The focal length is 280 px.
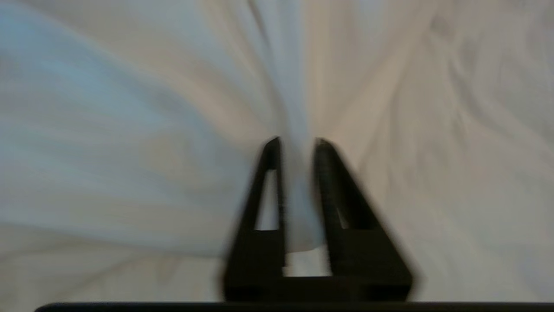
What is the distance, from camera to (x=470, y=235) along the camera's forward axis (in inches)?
8.60

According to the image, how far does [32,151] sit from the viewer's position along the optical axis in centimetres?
19.6

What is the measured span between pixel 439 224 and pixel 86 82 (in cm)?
29.0

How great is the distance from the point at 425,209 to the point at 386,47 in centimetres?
13.7

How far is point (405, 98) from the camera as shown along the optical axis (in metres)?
0.239

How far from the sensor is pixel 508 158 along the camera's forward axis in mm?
223

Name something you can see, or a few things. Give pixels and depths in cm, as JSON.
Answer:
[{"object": "duvet", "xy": [130, 108], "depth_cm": 20.8}]

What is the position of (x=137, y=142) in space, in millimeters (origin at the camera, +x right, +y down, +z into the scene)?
(-104, -11, 208)

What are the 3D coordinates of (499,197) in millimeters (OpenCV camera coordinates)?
(175, 31, 219)

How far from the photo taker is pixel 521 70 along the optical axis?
234 millimetres

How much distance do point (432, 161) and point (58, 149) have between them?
0.938 feet

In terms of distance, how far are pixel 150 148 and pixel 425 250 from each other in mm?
226

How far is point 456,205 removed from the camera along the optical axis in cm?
22.2

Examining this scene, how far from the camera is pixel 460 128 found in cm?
23.2

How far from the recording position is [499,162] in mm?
223
